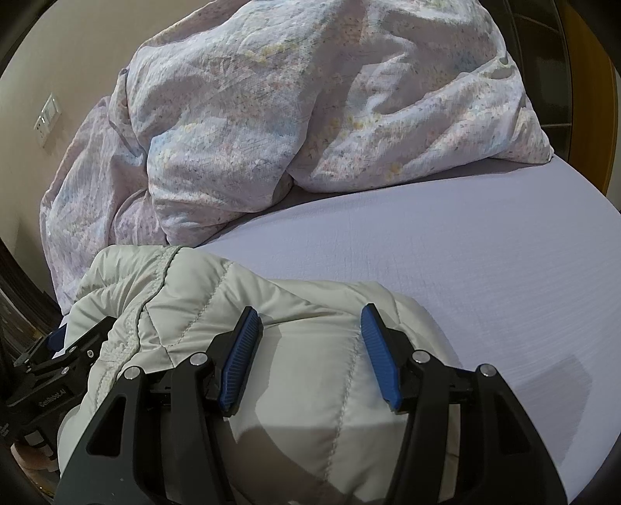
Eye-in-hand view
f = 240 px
Prompt: How far off is the jacket at (232, 295) from the spot at (112, 209)?
Response: 35.1cm

Prompt: the depth at the jacket at (232, 295)?
Response: 12.9cm

Prompt: Please estimate how far the spot at (179, 203) lies from the spot at (207, 122).
Response: 11.0cm

Prompt: Between the spot at (112, 209) and the spot at (207, 122), which is at greater depth?
Response: the spot at (112, 209)

Prompt: Camera-to-spot at (290, 181) range?
Response: 29.0cm

Prompt: Tell me how far into the scene the spot at (335, 178) sits, measured from the camera.
Response: 25.3cm

Prompt: Estimate the distance between the camera and the spot at (399, 70).
Response: 17.9cm

